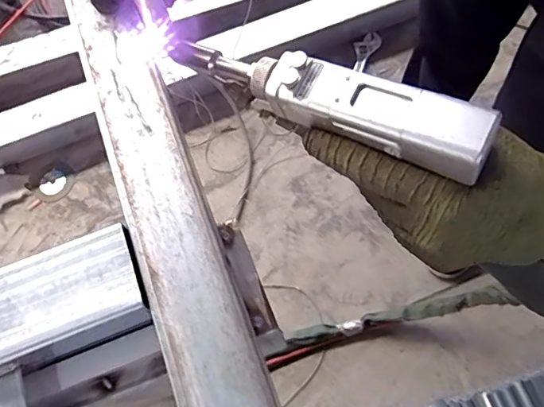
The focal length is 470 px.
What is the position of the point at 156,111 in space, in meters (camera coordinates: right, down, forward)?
(-0.071, -0.057, 0.291)

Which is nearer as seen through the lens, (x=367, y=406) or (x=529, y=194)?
(x=529, y=194)

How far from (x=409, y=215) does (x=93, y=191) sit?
1050 mm

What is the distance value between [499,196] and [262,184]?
0.925 m

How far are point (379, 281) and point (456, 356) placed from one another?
0.215 meters

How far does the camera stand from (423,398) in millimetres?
956

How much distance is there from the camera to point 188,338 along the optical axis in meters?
0.239

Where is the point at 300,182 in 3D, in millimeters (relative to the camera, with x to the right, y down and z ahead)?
(70, -53, 1177)

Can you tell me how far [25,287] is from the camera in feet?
0.826

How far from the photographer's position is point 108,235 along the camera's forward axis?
260 mm

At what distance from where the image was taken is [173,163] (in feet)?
0.909

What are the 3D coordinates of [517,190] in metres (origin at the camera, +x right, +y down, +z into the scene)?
(0.146, -0.008, 0.280)

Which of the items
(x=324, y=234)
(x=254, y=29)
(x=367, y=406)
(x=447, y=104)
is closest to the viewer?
(x=447, y=104)

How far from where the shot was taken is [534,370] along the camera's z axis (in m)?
0.921

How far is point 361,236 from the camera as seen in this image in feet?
3.600

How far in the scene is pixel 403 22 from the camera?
1302 mm

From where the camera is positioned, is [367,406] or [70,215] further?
[70,215]

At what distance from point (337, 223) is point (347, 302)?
185 millimetres

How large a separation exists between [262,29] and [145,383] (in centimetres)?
111.5

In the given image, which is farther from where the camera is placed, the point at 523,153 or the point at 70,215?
the point at 70,215

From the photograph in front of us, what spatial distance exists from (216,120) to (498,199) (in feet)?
3.455

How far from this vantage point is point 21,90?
131.9 cm

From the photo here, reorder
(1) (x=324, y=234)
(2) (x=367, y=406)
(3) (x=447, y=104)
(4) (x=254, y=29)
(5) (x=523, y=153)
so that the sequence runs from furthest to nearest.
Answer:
1. (4) (x=254, y=29)
2. (1) (x=324, y=234)
3. (2) (x=367, y=406)
4. (5) (x=523, y=153)
5. (3) (x=447, y=104)
